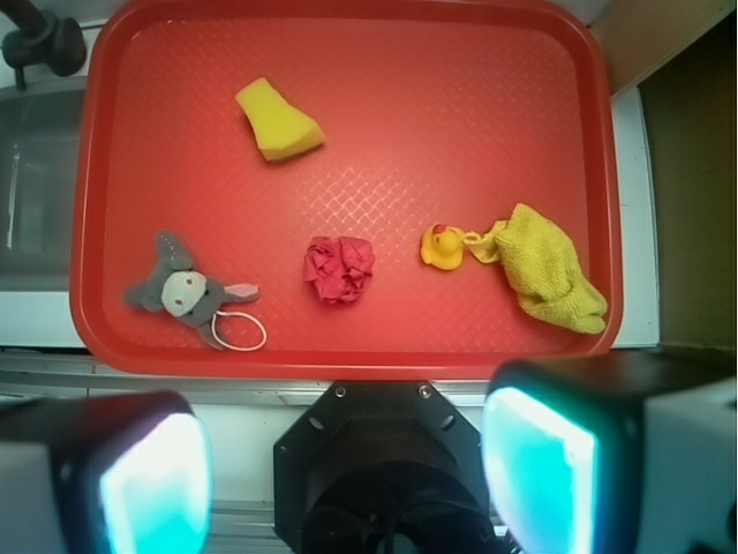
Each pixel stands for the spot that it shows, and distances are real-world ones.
**Question:** Find the distance between pixel 187,103 and pixel 233,256.
**Answer:** Straight line: 13.2 centimeters.

**Question:** Where in the image do you see the mustard-yellow folded terry cloth, and how far from the camera (in centimeters)? Don't guess: give "null" if it isn't shown.
**Answer:** 548,268, 27.7 centimeters

**Question:** What distance is there between pixel 243,66 and pixel 332,238?
**Answer:** roughly 16.0 centimeters

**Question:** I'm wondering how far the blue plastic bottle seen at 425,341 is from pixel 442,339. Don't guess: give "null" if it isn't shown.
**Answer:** null

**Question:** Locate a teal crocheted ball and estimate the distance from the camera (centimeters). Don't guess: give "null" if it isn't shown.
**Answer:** null

**Question:** Camera-to-rectangular yellow sponge block range? Don't guess: give "null" if it isn't shown.
**Answer:** 28.6 centimeters or so.

